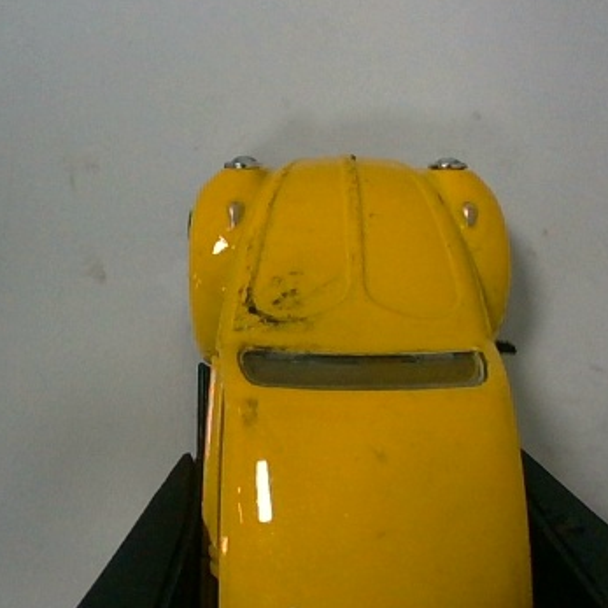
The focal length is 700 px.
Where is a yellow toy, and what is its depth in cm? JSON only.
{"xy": [370, 593], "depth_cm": 7.1}
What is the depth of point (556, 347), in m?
0.12
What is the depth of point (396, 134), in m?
0.13
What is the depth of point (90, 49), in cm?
13.2
